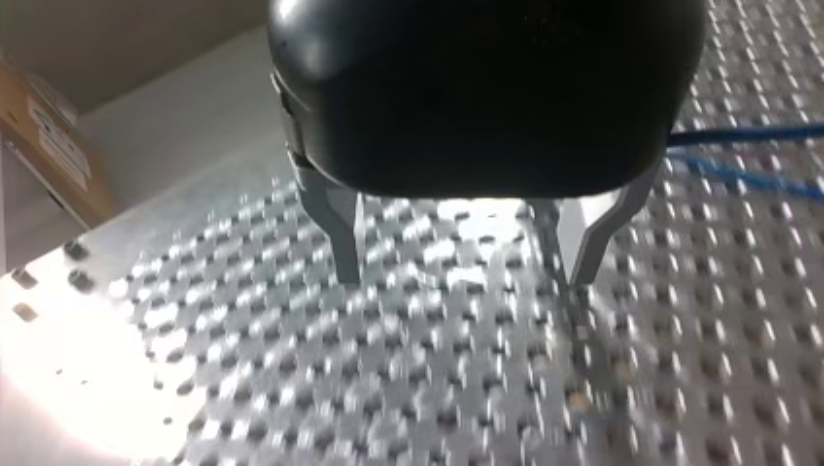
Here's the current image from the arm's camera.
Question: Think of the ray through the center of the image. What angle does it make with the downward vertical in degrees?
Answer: 48

